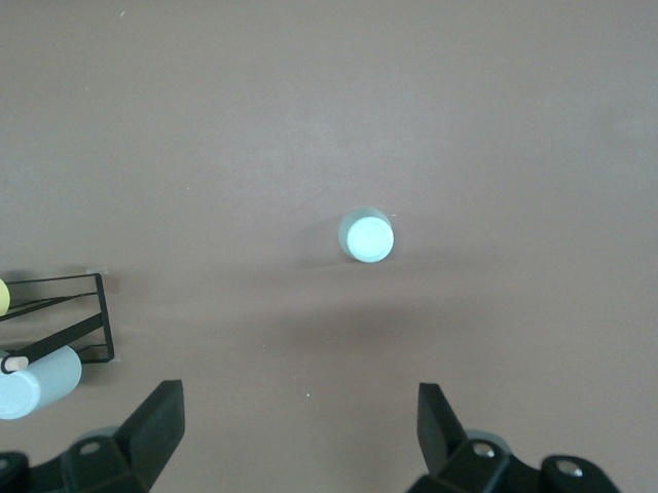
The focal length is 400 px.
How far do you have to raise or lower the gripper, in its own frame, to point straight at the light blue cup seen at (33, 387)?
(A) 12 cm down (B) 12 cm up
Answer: (A)
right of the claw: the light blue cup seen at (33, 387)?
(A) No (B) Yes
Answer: (A)
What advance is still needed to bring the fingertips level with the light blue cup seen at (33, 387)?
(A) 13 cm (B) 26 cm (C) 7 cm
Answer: (B)
